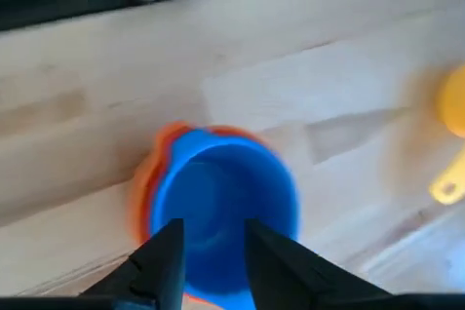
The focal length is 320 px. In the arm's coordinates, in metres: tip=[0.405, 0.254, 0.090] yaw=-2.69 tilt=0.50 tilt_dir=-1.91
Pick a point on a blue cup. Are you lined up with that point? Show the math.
Blue cup: at (225, 185)
Going straight down, the gripper lands at: (150, 204)
Gap right in the image ≈ 0.039 m
Gap up in the image ≈ 0.012 m
Image right, in the arm's axes = (cos(yaw), sin(yaw)) = (cos(-2.69), sin(-2.69)) = (-0.900, -0.436)
Image up, in the arm's axes = (-sin(yaw), cos(yaw)) = (0.436, -0.900)
Move = gap right × image right + gap up × image up = 0.039 × (-0.900, -0.436) + 0.012 × (0.436, -0.900) = (-0.030, -0.028) m
Target = tip + move = (0.405, 0.254) + (-0.030, -0.028) = (0.375, 0.226) m
Distance to move = √((-0.030)² + (-0.028)²) = 0.041 m
Lined up (within 0.02 m)? 0.041 ≥ 0.02, so no
